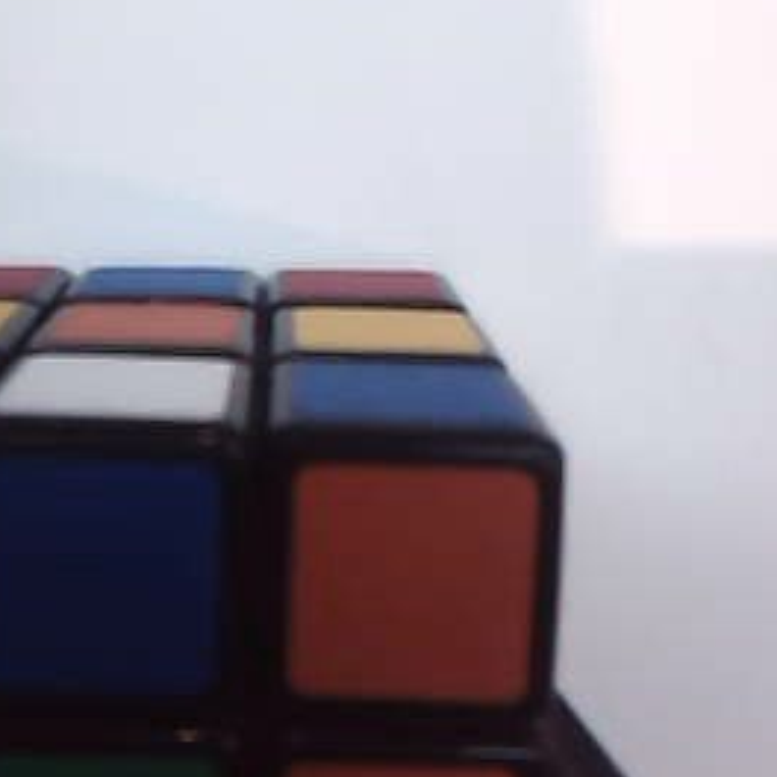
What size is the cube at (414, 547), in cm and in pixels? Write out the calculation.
Real size ~ 2.5 cm
Edges: (414, 360), (414, 710)
Size in the image = 710 - 360 = 350 px
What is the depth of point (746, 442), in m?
0.144
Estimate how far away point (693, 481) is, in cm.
14.5
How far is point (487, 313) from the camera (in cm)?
14.1
